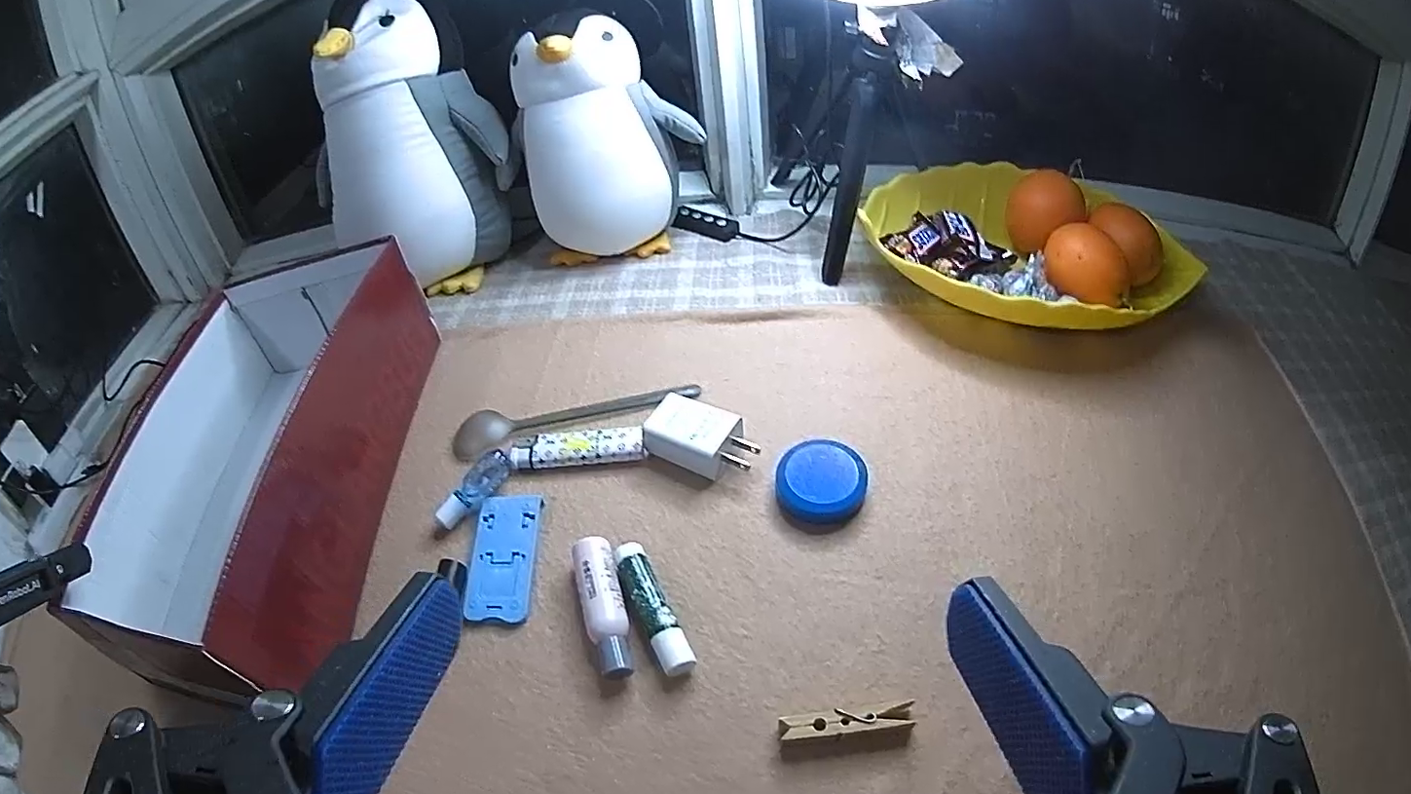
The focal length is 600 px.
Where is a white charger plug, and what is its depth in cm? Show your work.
Position in the image: (695, 436)
Opposite edges: (689, 469), (714, 407)
Size in pixels = sqrt((714 - 689)^2 + (469 - 407)^2) = 67 px
True size: about 3.9 cm
Depth = focal length * true size / size in pixels = 600 * 3.9 / 67 = 34.9 cm
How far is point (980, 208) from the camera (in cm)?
48.7
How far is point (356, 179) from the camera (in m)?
0.44
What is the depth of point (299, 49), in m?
0.46
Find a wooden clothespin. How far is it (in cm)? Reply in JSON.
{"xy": [841, 722], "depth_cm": 23.0}
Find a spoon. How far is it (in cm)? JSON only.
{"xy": [484, 428], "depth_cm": 37.8}
